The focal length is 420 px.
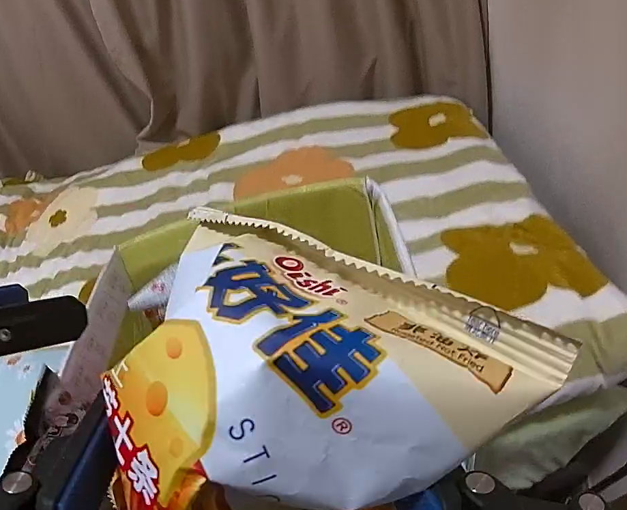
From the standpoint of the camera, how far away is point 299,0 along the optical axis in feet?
3.652

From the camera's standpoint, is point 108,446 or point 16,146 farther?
point 16,146

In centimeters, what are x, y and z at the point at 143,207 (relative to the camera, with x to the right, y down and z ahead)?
(-42.5, -12.5, 100.1)

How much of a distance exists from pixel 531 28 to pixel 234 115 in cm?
99.3

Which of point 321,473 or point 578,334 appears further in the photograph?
point 578,334

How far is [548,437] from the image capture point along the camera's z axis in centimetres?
46.4

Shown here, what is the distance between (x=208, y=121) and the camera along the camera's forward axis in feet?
4.392

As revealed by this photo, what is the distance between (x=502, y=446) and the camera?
46.3 centimetres

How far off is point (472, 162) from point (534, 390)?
0.835 metres

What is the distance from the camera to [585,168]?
78.2 cm

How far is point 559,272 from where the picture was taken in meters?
0.519

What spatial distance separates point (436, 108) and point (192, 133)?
0.793 meters

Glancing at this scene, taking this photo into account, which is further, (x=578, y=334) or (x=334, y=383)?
(x=578, y=334)

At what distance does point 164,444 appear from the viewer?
7.8cm

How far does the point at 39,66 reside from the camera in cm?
115.7

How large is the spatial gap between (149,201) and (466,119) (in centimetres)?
84.7

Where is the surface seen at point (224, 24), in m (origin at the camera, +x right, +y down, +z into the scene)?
(-0.251, -0.734, 1.165)

